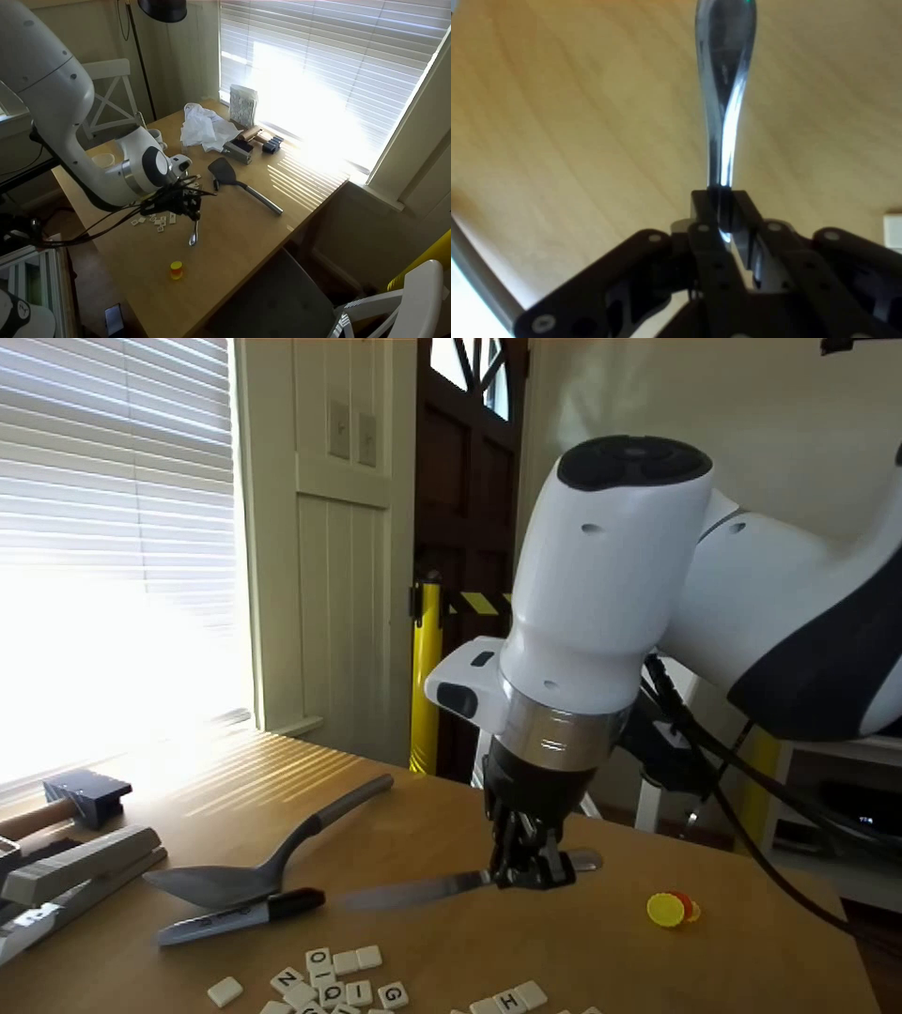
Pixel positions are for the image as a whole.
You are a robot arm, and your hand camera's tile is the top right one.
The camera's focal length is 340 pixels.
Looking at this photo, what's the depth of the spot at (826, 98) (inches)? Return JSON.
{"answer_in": 7.3}
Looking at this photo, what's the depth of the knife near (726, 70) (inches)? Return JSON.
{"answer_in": 6.0}
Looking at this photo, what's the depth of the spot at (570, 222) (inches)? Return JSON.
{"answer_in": 10.8}
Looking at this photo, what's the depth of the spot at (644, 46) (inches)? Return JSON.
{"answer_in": 8.3}
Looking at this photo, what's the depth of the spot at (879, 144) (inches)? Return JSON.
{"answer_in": 7.2}
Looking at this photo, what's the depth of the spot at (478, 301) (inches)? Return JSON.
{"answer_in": 13.8}
